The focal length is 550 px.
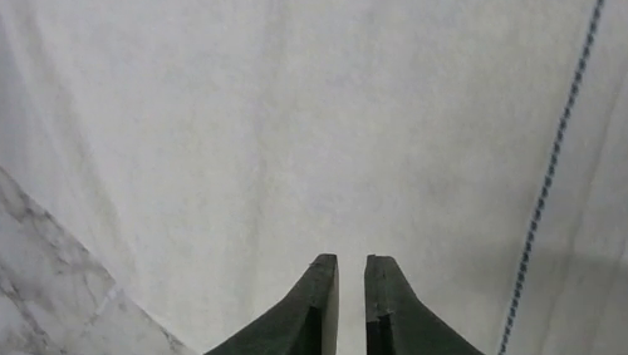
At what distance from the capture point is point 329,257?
0.481 feet

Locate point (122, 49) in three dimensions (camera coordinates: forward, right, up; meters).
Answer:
(0.330, -0.109, 0.073)

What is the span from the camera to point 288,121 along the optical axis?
9.69 inches

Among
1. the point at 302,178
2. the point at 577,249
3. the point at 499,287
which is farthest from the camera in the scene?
the point at 302,178

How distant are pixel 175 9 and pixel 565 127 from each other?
20.9 cm

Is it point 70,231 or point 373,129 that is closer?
point 373,129

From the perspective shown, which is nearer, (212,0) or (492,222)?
(492,222)

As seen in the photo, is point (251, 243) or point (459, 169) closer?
point (459, 169)

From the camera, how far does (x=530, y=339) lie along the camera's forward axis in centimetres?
17.9

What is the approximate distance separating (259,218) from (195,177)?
0.052 metres

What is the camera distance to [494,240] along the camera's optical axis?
0.603 feet

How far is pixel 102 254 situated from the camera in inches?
15.06

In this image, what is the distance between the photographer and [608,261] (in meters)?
0.158

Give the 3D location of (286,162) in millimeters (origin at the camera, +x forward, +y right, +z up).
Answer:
(250, -11, 7)

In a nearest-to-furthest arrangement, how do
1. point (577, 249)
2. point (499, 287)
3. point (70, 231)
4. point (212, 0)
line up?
point (577, 249) → point (499, 287) → point (212, 0) → point (70, 231)

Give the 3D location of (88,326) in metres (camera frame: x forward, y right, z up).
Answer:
(0.415, -0.164, -0.110)

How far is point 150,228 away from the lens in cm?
33.6

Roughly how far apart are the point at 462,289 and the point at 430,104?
6.9 centimetres

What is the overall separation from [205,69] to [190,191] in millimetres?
66

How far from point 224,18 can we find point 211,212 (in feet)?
0.322

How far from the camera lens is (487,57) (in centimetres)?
17.8

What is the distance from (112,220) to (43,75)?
0.121 m

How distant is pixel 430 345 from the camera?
0.265 feet
